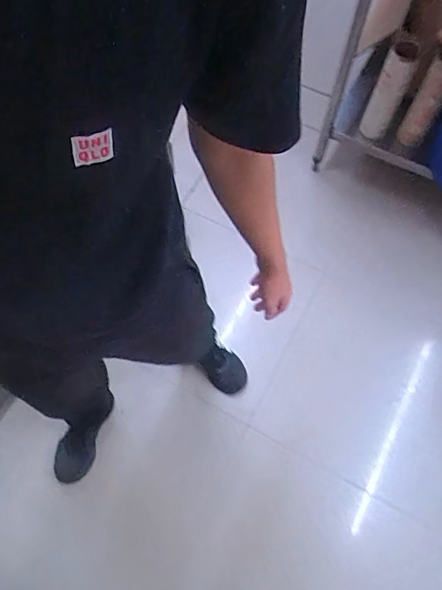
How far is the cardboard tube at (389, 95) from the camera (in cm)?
151.3
